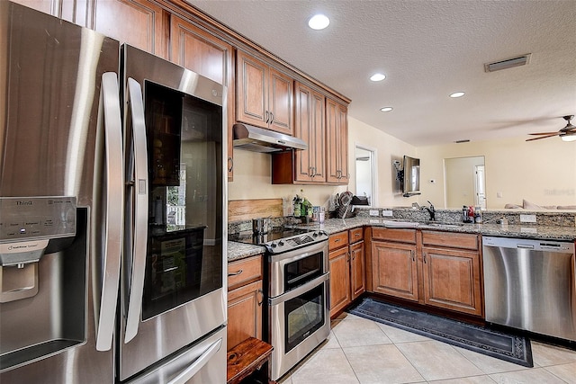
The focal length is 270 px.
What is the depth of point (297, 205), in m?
3.125
